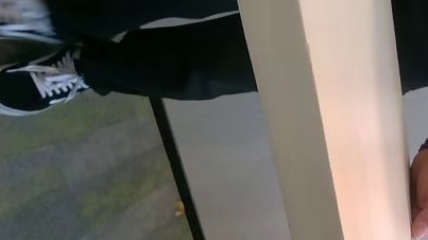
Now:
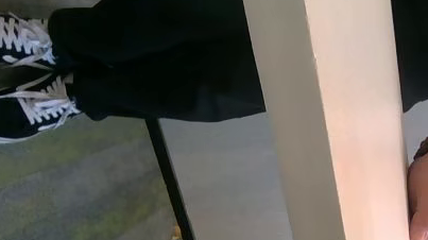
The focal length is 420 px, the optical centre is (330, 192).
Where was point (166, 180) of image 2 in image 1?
[169, 156]
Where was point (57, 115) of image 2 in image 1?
[67, 89]
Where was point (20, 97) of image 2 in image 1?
[32, 71]
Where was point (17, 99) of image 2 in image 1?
[29, 73]
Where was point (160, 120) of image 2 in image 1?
[163, 99]
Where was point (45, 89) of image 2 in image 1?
[55, 64]
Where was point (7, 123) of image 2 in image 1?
[21, 96]
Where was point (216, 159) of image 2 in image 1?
[217, 137]
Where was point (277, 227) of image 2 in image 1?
[277, 203]
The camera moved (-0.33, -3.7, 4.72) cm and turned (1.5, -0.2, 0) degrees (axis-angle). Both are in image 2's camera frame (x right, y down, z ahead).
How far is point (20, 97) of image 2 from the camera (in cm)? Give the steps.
Same point in image 1: (32, 71)
Lens distortion: too large to triangulate
Estimated depth ≈ 76.0 cm
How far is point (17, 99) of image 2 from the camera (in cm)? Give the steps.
Same point in image 1: (29, 73)
Lens distortion: too large to triangulate
Estimated depth ≈ 75.6 cm
